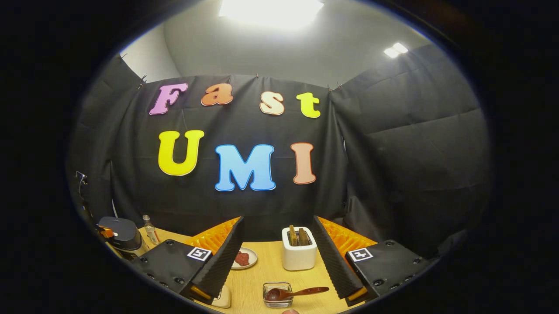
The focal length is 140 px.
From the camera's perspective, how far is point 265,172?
88.9cm

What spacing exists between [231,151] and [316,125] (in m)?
0.70

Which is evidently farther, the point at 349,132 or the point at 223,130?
the point at 349,132

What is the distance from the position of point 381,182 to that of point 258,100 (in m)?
1.10

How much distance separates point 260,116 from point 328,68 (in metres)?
1.73

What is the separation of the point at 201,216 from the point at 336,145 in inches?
44.71

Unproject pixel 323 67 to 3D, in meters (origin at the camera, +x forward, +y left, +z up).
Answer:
(1.690, -0.688, 1.655)

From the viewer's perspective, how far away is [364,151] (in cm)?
88.9

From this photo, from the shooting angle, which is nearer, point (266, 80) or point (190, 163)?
point (190, 163)

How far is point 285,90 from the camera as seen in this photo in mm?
1095

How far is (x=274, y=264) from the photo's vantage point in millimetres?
441

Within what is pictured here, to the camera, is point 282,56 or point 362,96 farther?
point 282,56

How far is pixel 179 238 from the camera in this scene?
0.55 m

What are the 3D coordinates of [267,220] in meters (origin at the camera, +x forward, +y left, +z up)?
(0.823, 0.082, -0.438)

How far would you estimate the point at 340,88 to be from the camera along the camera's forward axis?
1.22m

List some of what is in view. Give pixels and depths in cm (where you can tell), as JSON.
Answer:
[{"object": "white slotted box", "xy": [299, 254], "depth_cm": 37.4}, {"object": "small clear chopstick holder", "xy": [278, 303]}, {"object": "wooden spoon", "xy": [305, 291]}, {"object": "rice cooker", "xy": [122, 235]}]

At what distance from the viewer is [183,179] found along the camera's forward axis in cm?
72.1

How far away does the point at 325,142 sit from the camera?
1067mm
